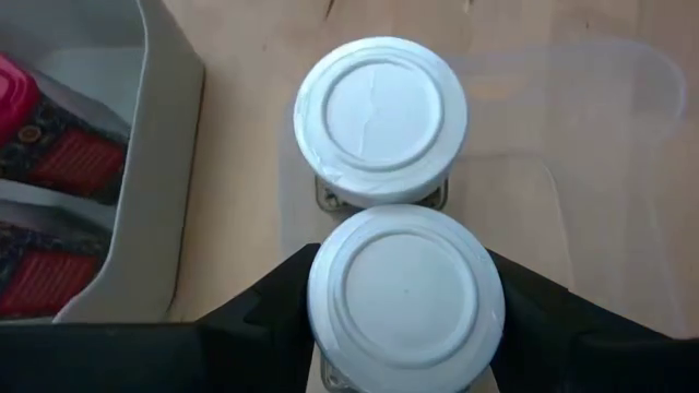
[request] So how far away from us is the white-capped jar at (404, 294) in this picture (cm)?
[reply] Looks like 7.6 centimetres.
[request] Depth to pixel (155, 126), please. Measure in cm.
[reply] 18.0 centimetres.
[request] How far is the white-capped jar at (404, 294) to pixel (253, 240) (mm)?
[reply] Somewhere around 146 millimetres.
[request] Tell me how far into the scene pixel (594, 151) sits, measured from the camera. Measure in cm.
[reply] 19.4 centimetres or so.
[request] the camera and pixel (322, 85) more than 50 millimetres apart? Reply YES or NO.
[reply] YES
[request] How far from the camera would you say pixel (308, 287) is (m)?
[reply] 0.082 metres, roughly.
